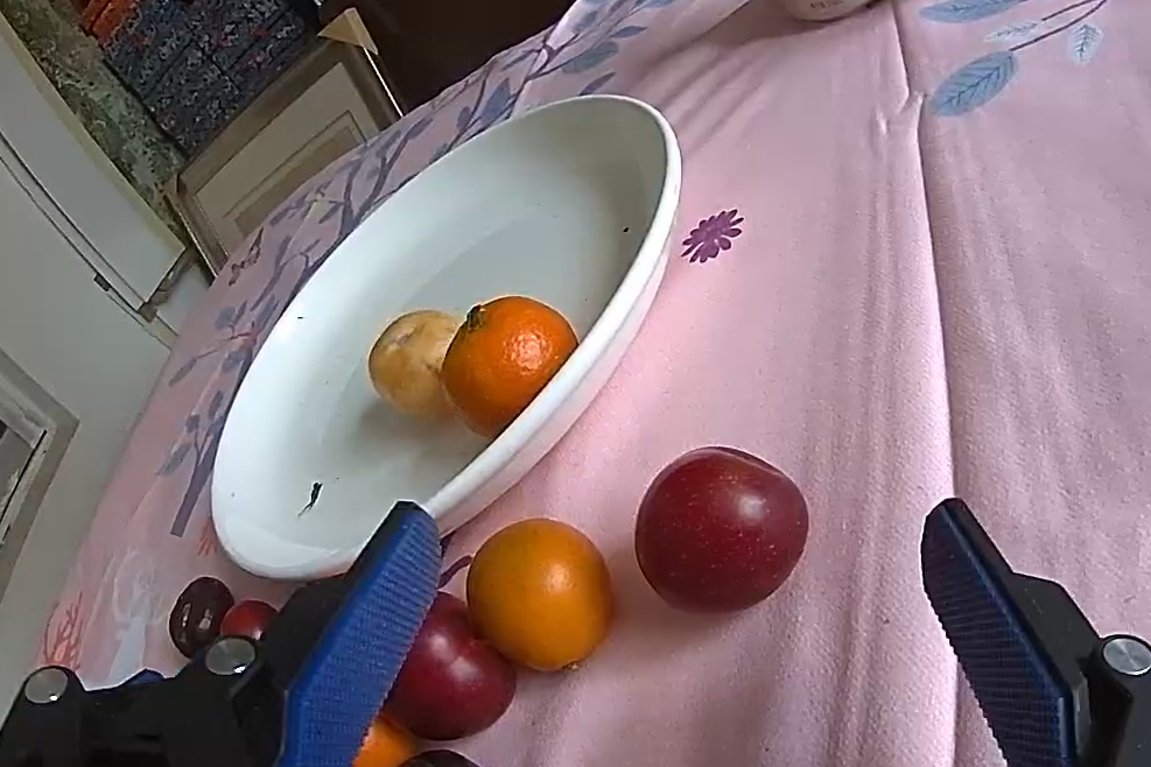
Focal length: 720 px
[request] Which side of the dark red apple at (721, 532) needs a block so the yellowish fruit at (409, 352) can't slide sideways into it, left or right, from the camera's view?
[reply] left
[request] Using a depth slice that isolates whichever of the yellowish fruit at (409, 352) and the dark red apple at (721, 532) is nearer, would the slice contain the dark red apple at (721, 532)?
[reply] yes
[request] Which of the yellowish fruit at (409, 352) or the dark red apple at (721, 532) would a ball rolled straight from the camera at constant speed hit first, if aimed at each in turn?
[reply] the dark red apple
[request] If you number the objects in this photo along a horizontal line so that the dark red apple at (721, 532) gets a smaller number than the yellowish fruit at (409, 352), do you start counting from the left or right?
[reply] right
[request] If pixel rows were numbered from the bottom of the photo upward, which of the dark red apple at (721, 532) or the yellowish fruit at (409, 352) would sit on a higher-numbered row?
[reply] the yellowish fruit
